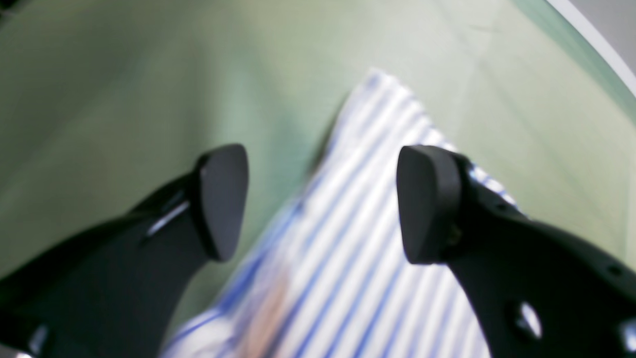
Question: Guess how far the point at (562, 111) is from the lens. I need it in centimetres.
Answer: The range from the camera to the point at (562, 111) is 32.9 centimeters.

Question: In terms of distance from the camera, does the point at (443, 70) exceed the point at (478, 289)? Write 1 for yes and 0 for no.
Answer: 1

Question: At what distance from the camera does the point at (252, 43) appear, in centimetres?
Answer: By my estimate, the point at (252, 43) is 22.5 centimeters from the camera.

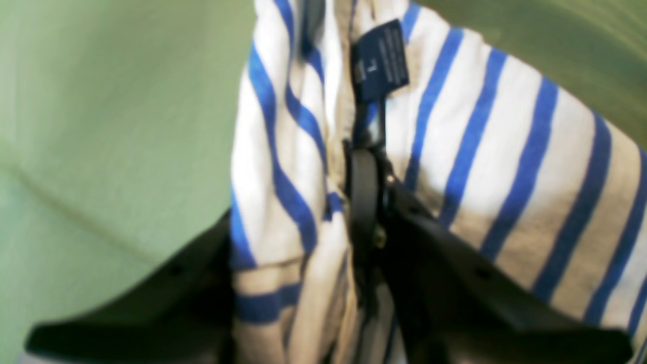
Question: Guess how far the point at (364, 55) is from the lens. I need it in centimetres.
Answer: The range from the camera to the point at (364, 55) is 10.8 centimeters.

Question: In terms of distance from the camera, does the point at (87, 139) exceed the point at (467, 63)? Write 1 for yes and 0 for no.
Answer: 1

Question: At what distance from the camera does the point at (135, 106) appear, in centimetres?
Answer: By my estimate, the point at (135, 106) is 16.8 centimeters from the camera.

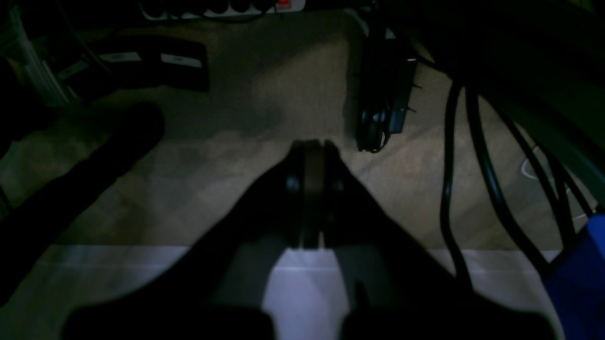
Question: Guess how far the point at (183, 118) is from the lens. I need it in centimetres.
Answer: The range from the camera to the point at (183, 118) is 62.4 centimeters.

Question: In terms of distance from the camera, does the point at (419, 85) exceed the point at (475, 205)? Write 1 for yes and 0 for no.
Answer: 0

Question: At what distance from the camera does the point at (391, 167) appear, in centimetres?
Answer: By my estimate, the point at (391, 167) is 68.5 centimeters from the camera.

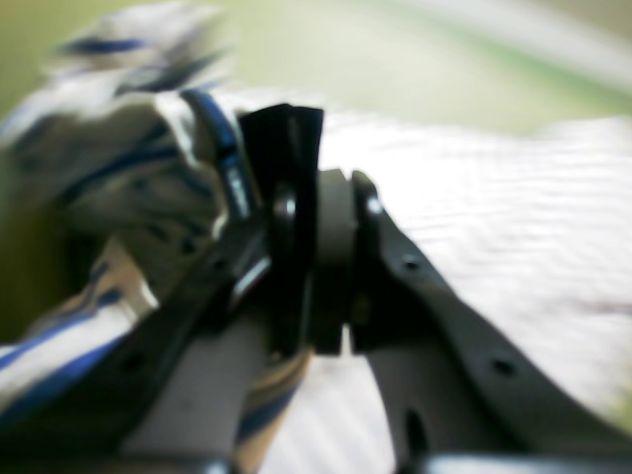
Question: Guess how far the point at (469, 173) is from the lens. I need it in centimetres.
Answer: The range from the camera to the point at (469, 173) is 36.5 centimeters.

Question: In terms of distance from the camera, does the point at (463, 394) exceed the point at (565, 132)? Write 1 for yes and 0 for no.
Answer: 0

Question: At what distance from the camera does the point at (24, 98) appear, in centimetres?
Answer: By my estimate, the point at (24, 98) is 31.1 centimeters from the camera.

